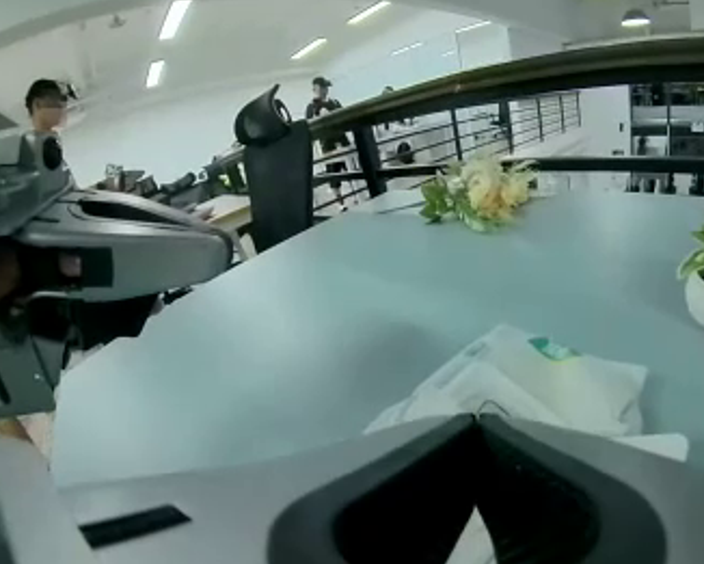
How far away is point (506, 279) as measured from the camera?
0.307m

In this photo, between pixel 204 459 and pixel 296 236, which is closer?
pixel 204 459

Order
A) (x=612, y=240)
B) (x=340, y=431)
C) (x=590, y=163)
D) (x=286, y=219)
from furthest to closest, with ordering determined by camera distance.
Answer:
(x=286, y=219)
(x=590, y=163)
(x=612, y=240)
(x=340, y=431)

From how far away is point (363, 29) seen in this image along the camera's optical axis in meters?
5.039

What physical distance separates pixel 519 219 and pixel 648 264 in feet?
0.737

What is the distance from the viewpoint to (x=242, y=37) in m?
4.889

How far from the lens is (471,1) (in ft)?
10.035

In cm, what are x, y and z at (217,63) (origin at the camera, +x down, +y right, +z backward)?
(-351.9, -253.0, -513.5)

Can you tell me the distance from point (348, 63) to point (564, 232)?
644.2 centimetres

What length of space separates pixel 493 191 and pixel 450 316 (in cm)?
23.5

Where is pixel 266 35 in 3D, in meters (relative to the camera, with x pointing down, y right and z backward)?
(-4.021, -1.743, -4.995)

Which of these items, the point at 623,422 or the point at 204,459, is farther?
the point at 204,459

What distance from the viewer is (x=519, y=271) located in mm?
311

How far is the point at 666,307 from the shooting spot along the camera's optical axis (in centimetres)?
17.9

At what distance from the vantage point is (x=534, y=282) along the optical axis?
284 mm

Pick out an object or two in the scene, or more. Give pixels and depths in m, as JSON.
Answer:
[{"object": "pack", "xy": [536, 372], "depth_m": 0.154}]

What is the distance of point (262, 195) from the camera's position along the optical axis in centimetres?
130.6

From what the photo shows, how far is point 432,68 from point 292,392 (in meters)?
5.904
